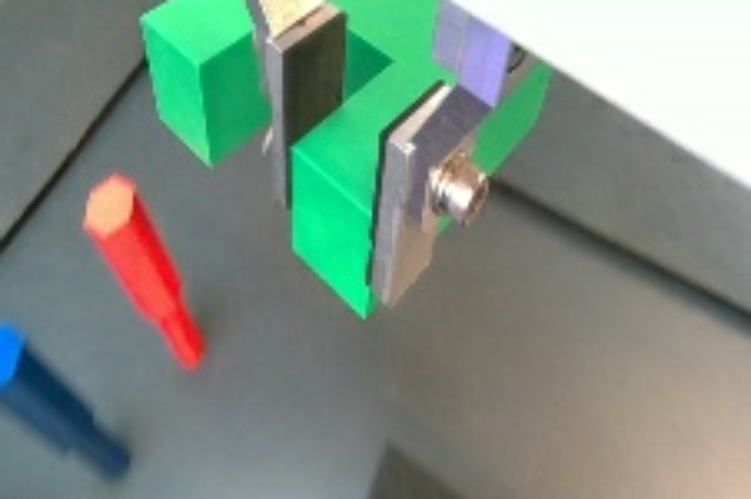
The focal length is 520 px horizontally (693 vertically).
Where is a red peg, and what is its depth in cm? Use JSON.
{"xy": [117, 221], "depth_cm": 20.9}
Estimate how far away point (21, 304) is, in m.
0.325
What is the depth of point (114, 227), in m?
0.208
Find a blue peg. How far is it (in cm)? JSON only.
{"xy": [1, 367], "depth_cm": 19.0}
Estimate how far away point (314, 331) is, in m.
0.294
